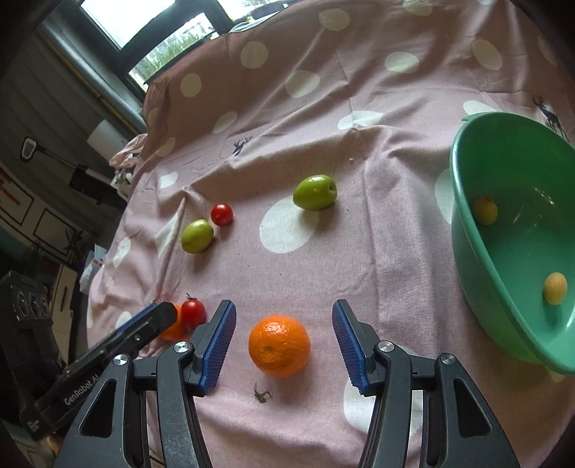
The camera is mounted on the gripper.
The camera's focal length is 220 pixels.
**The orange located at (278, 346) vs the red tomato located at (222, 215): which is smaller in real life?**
the red tomato

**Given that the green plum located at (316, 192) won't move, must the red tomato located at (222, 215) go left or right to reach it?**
right

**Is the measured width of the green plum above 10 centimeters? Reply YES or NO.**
NO

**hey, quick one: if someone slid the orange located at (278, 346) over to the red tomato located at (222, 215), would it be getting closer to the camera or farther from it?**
farther

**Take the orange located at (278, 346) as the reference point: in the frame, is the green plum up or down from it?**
up

